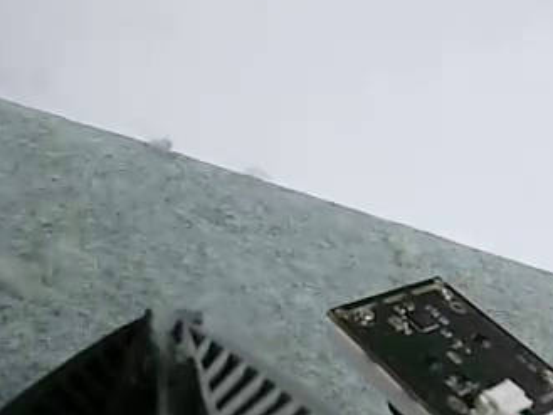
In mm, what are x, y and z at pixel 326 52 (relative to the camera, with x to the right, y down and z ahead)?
(28, -87, 438)

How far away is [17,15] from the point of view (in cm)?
43.0

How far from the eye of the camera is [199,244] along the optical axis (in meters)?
0.349

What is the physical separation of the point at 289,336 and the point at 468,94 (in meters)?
0.204

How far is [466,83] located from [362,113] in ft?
0.194

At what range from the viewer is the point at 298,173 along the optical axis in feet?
1.560

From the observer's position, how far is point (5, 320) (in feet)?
0.876

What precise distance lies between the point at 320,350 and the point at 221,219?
8.9 centimetres

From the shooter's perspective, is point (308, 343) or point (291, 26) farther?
point (291, 26)

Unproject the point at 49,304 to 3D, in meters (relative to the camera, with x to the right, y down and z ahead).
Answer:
(-0.086, 0.037, 0.282)

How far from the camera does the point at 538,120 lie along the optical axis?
0.456 metres

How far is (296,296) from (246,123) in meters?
0.151

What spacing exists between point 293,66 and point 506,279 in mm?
167

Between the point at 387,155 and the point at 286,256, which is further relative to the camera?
the point at 387,155

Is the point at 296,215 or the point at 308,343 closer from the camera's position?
the point at 308,343

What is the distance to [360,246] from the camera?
1.309 ft

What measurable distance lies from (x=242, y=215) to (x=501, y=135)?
173 millimetres

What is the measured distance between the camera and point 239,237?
0.365m

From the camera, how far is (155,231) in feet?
1.132

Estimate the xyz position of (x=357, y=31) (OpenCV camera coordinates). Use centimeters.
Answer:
(4.4, -9.8, 43.1)

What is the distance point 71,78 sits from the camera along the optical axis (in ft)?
1.464
